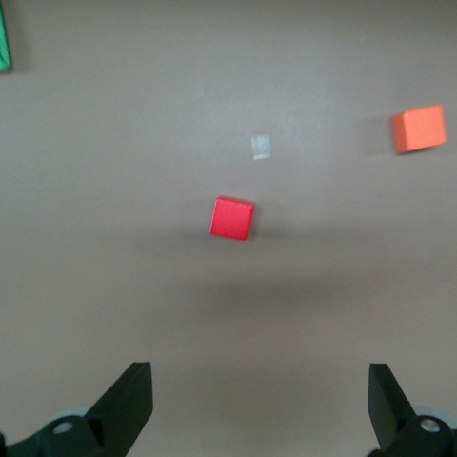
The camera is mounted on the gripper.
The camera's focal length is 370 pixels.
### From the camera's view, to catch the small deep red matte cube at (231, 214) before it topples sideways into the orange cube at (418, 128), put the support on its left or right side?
right

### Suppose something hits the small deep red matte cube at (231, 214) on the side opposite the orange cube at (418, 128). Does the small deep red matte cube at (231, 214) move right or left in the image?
right

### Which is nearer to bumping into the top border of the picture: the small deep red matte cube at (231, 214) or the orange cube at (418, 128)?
the orange cube

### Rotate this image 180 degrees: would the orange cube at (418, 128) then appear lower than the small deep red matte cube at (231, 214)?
yes

